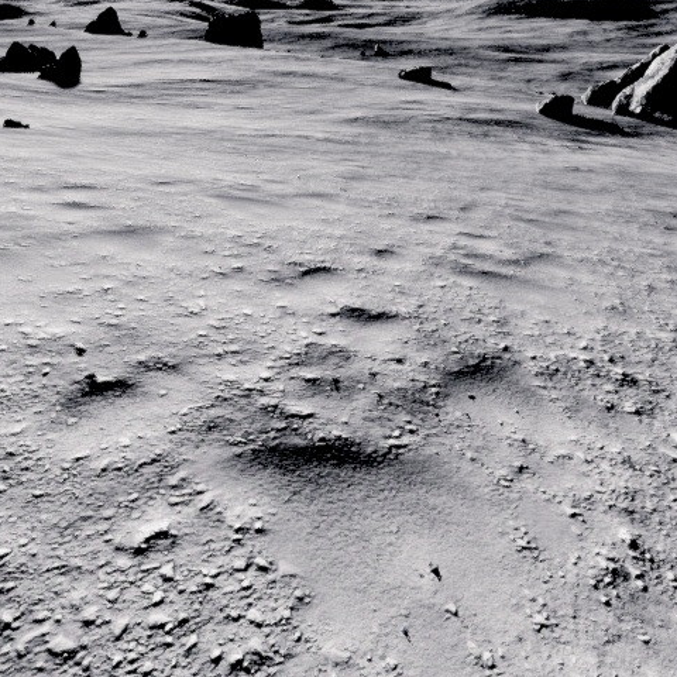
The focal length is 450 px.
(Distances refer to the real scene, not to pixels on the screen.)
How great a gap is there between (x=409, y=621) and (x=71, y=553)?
1.39 metres

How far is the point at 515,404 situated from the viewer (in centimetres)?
343

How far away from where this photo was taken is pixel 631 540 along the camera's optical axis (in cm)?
249

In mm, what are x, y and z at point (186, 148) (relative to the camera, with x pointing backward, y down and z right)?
(-12120, -5233, -4179)

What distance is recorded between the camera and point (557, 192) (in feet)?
39.8

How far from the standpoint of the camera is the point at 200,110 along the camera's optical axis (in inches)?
883

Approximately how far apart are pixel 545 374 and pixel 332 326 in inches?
73.0

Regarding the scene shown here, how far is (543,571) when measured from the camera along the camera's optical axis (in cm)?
221

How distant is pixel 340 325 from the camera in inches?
159

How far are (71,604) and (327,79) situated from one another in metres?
42.1

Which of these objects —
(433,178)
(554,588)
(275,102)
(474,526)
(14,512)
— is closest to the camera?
(14,512)

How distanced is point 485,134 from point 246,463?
2234 centimetres

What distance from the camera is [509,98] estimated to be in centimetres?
3498

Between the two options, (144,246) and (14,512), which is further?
(144,246)

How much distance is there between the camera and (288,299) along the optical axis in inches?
169

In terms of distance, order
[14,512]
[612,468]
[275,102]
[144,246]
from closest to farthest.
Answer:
[14,512] < [612,468] < [144,246] < [275,102]

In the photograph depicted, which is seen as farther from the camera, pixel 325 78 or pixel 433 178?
pixel 325 78

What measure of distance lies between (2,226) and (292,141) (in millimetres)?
12189

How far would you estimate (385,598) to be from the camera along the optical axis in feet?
6.32

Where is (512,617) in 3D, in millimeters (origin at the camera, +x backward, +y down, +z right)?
(-1980, 1178, 736)

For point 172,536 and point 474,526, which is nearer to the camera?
point 172,536

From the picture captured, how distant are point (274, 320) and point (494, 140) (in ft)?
63.2

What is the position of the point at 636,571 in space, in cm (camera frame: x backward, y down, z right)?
(-232, 115, 147)
